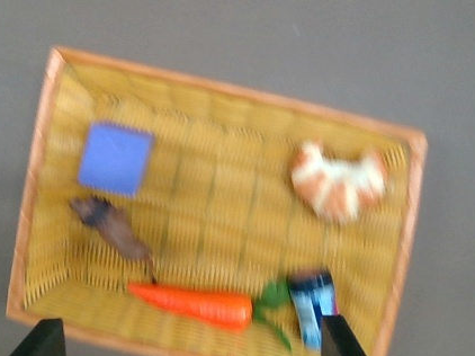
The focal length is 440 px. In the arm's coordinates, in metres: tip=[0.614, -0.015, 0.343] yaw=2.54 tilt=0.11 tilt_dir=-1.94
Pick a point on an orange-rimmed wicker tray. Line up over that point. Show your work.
Orange-rimmed wicker tray: at (218, 213)
Spot straight below the gripper: (218, 212)
Offset right in the image ≈ 0.001 m
Offset up in the image ≈ -0.001 m
Image right, in the arm's axes = (cos(yaw), sin(yaw)) = (cos(2.54), sin(2.54)) = (-0.824, 0.566)
Image up, in the arm's axes = (-sin(yaw), cos(yaw)) = (-0.566, -0.824)
Move = offset right * image right + offset up * image up = 0.001 * (-0.824, 0.566) + (-0.001) * (-0.566, -0.824) = (0.000, 0.001) m
Target = tip + move = (0.614, -0.015) + (0.000, 0.001) = (0.614, -0.014) m
Length of the move = sqrt(0.000^2 + 0.001^2) = 0.001 m
Lined up to begin with (within 0.02 m)? 0.001 < 0.02, so yes
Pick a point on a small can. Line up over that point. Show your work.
Small can: at (312, 288)
Spot straight below the gripper: (218, 212)
Offset right in the image ≈ 0.100 m
Offset up in the image ≈ -0.077 m
Image right, in the arm's axes = (cos(yaw), sin(yaw)) = (cos(2.54), sin(2.54)) = (-0.824, 0.566)
Image up, in the arm's axes = (-sin(yaw), cos(yaw)) = (-0.566, -0.824)
Move = offset right * image right + offset up * image up = 0.100 * (-0.824, 0.566) + (-0.077) * (-0.566, -0.824) = (-0.039, 0.120) m
Target = tip + move = (0.614, -0.015) + (-0.039, 0.120) = (0.575, 0.105) m
Length of the move = sqrt((-0.039)^2 + 0.120^2) = 0.126 m
Lined up to begin with (within 0.02 m)? 0.126 >= 0.02, so no
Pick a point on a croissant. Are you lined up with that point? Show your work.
Croissant: at (339, 189)
Spot straight below the gripper: (218, 212)
Offset right in the image ≈ 0.127 m
Offset up in the image ≈ 0.029 m
Image right, in the arm's axes = (cos(yaw), sin(yaw)) = (cos(2.54), sin(2.54)) = (-0.824, 0.566)
Image up, in the arm's axes = (-sin(yaw), cos(yaw)) = (-0.566, -0.824)
Move = offset right * image right + offset up * image up = 0.127 * (-0.824, 0.566) + 0.029 * (-0.566, -0.824) = (-0.121, 0.048) m
Target = tip + move = (0.614, -0.015) + (-0.121, 0.048) = (0.493, 0.033) m
Length of the move = sqrt((-0.121)^2 + 0.048^2) = 0.130 m
Lined up (within 0.02 m)? 0.130 >= 0.02, so no
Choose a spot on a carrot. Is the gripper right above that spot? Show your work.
Carrot: at (224, 309)
Spot straight below the gripper: (218, 212)
Offset right in the image ≈ 0.006 m
Offset up in the image ≈ -0.103 m
Image right, in the arm's axes = (cos(yaw), sin(yaw)) = (cos(2.54), sin(2.54)) = (-0.824, 0.566)
Image up, in the arm's axes = (-sin(yaw), cos(yaw)) = (-0.566, -0.824)
Move = offset right * image right + offset up * image up = 0.006 * (-0.824, 0.566) + (-0.103) * (-0.566, -0.824) = (0.053, 0.088) m
Target = tip + move = (0.614, -0.015) + (0.053, 0.088) = (0.667, 0.073) m
Length of the move = sqrt(0.053^2 + 0.088^2) = 0.103 m
Lined up (within 0.02 m)? 0.103 >= 0.02, so no
